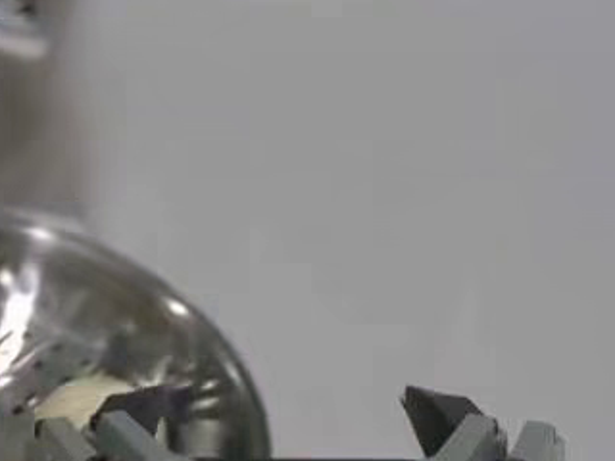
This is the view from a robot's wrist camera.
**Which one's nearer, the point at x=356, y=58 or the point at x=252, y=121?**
The point at x=356, y=58

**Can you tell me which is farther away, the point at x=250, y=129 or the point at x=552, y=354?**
The point at x=250, y=129

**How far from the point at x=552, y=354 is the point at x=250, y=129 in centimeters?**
38.9 cm

